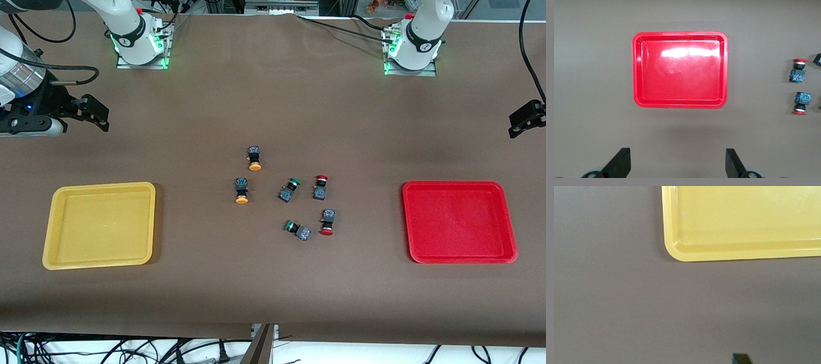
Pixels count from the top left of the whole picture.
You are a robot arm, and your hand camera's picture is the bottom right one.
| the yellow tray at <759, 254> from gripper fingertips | 40 centimetres |
